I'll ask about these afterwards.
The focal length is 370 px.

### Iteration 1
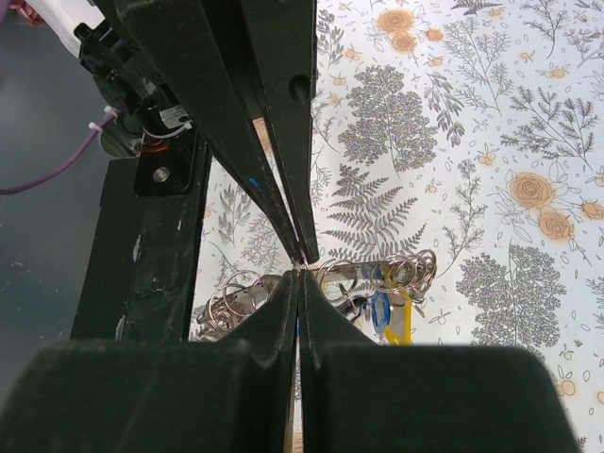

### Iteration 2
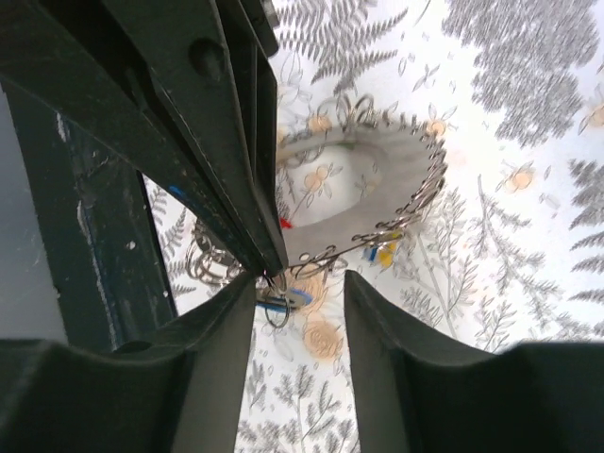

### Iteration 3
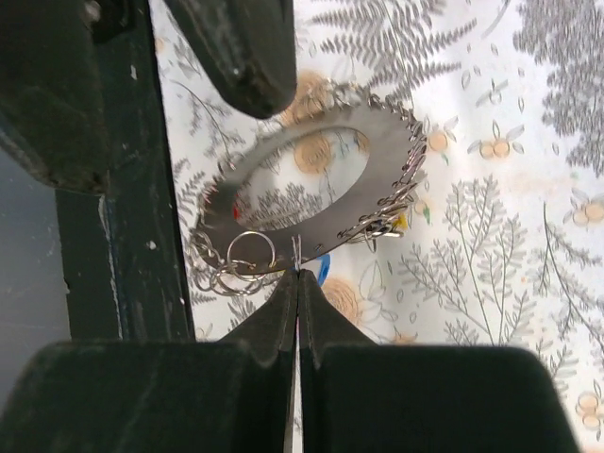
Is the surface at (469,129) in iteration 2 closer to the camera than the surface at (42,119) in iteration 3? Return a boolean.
False
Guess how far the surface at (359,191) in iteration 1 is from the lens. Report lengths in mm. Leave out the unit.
388
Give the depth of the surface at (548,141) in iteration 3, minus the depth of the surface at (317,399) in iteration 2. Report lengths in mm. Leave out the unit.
-60
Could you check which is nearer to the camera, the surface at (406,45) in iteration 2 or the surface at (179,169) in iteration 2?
surface at (179,169) in iteration 2
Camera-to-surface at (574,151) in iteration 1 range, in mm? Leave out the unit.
370
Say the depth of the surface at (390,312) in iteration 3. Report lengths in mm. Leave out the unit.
237
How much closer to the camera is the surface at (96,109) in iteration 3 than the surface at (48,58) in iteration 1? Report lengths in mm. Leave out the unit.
485
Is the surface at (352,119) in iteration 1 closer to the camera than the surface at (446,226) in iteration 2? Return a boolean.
False
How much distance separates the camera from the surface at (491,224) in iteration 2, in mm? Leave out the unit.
235
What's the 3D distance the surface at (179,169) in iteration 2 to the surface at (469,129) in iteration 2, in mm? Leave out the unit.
200
